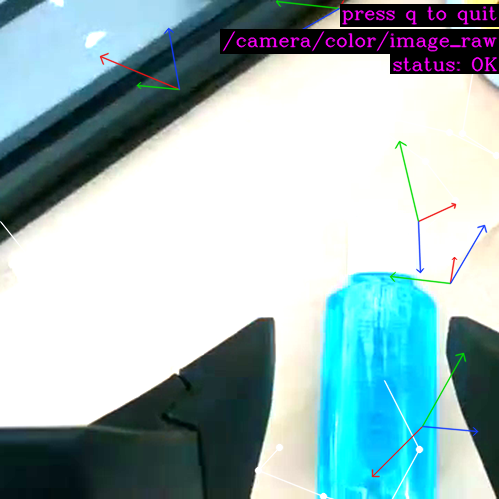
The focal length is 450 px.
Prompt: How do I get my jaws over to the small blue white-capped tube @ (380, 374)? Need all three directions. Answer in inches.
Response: right by 0.3 inches, down by 0.8 inches and forward by 0.5 inches

